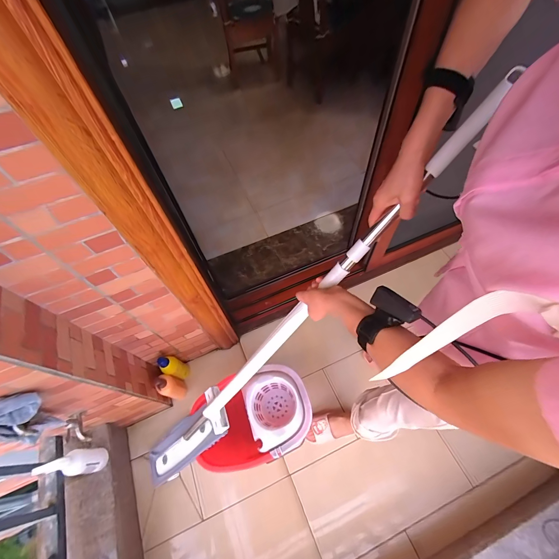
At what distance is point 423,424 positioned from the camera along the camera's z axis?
64.6cm

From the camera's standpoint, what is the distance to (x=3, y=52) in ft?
1.056

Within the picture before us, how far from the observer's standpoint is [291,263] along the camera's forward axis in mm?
1556

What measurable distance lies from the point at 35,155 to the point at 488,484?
160.8 centimetres

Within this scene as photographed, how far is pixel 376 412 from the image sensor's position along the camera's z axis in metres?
0.739

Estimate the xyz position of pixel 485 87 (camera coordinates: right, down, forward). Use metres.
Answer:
(0.304, -0.283, 0.411)

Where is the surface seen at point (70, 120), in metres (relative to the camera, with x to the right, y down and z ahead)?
(-0.295, -0.225, 0.394)

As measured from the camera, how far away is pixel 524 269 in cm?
17.2

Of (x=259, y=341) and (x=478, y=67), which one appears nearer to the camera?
(x=478, y=67)

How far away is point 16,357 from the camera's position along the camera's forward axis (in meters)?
0.557

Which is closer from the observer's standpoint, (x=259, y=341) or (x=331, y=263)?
(x=259, y=341)

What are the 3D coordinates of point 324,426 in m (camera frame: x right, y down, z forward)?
(0.179, 0.583, 1.110)

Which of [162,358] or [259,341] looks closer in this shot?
[162,358]

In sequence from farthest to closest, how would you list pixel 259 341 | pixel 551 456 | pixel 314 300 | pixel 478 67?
1. pixel 259 341
2. pixel 314 300
3. pixel 478 67
4. pixel 551 456

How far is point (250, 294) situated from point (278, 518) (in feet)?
6.135

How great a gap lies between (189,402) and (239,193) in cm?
131.0

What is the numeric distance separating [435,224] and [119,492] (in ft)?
6.128

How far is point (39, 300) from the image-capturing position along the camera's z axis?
26.17 inches

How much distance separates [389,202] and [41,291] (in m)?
0.778

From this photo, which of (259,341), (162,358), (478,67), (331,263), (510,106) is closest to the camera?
(510,106)

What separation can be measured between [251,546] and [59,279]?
2.363 m

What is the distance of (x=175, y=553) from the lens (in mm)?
1339

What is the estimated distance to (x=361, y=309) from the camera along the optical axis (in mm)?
468
